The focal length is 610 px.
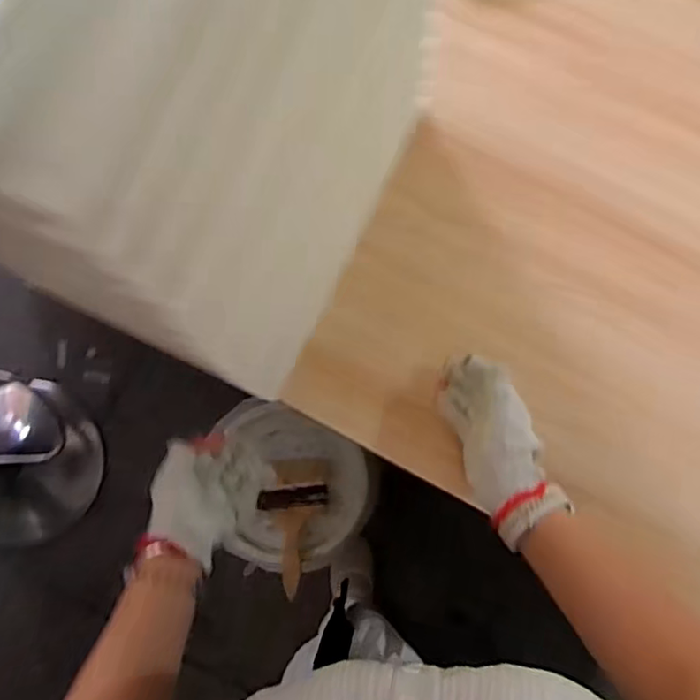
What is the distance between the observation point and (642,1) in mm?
694

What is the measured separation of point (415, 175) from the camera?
670mm

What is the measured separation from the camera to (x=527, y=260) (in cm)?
68.0

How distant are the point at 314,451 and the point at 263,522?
0.141 meters

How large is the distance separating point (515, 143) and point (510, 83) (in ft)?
0.219

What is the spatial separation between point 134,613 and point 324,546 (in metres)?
0.434

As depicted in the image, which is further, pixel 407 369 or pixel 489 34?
pixel 489 34

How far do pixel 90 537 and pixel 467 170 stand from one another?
1.206 m

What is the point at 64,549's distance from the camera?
55.19 inches

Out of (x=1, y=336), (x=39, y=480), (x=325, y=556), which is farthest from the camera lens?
(x=1, y=336)

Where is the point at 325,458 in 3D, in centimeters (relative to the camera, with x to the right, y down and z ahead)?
(-3.7, 16.6, 92.6)

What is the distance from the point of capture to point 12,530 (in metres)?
1.361

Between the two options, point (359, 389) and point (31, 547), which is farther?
point (31, 547)

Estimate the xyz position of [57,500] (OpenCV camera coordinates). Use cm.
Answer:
(-64.7, 33.3, 133.5)

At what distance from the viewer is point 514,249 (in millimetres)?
685

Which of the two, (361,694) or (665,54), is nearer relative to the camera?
(361,694)

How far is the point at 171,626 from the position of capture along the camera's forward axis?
0.509 meters

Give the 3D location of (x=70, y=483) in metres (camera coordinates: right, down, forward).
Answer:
(-0.622, 0.296, 1.345)

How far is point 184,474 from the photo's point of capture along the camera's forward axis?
0.582 m

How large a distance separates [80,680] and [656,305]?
646mm

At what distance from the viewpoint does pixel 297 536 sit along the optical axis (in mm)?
886

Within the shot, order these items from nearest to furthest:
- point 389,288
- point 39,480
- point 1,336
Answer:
point 389,288 → point 39,480 → point 1,336

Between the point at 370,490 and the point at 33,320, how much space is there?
1024 millimetres
